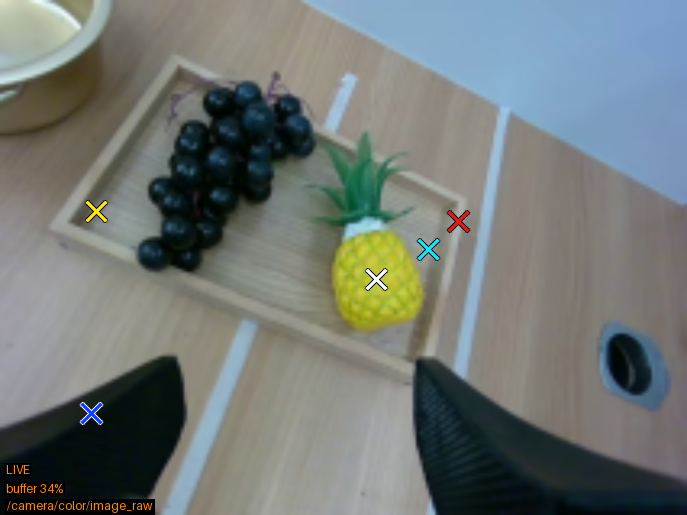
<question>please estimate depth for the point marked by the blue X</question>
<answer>About 3.0 in</answer>
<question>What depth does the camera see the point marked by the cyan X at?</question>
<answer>About 13.7 in</answer>
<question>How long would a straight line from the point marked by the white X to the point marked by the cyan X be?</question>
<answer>About 4.0 in</answer>
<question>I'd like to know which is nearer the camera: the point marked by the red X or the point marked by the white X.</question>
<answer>The point marked by the white X</answer>
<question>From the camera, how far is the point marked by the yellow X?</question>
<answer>About 10.7 in</answer>
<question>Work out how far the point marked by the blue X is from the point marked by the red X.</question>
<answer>About 12.2 in</answer>
